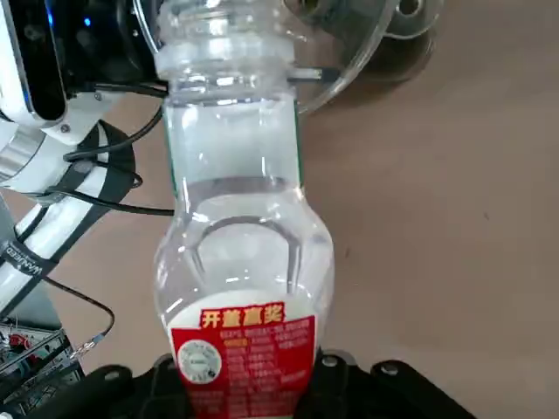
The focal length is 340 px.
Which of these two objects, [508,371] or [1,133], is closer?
[1,133]

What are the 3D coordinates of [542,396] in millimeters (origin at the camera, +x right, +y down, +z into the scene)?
(379, 269, 488)

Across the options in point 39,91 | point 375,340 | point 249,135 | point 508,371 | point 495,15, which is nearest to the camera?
point 249,135

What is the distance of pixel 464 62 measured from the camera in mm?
405

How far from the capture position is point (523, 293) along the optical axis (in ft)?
1.49

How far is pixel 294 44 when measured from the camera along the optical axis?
27.1cm

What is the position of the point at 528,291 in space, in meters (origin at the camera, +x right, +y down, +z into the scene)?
(0.334, 0.108, 0.451)

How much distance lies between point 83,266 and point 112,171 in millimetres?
727

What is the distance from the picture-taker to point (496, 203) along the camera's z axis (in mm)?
436

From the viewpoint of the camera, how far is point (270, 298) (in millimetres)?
90

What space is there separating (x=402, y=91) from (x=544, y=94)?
0.508 feet

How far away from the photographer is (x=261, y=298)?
0.09 m

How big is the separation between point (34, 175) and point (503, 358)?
2.071 ft

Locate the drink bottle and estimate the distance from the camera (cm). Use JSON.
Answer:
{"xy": [238, 254], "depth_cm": 9.2}

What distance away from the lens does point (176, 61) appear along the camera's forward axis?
9.2cm

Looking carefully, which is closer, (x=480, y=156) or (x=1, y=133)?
(x=1, y=133)

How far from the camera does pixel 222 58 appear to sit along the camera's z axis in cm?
9.1

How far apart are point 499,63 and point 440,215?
0.649 ft
